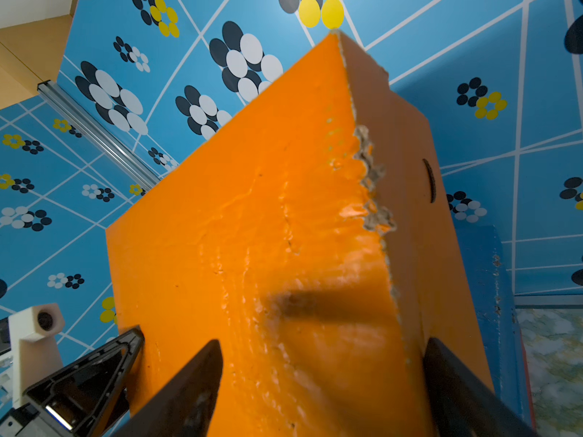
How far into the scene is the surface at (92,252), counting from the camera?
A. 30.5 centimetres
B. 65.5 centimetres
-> B
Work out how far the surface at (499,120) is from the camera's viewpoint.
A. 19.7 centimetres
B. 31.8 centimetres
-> B
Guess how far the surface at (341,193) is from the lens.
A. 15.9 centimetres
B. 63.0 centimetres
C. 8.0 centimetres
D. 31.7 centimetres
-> C
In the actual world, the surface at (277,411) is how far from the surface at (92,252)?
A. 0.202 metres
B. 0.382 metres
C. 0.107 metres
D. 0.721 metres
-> D
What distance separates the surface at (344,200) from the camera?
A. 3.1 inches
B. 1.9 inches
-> A
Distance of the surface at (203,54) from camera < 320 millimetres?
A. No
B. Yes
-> A
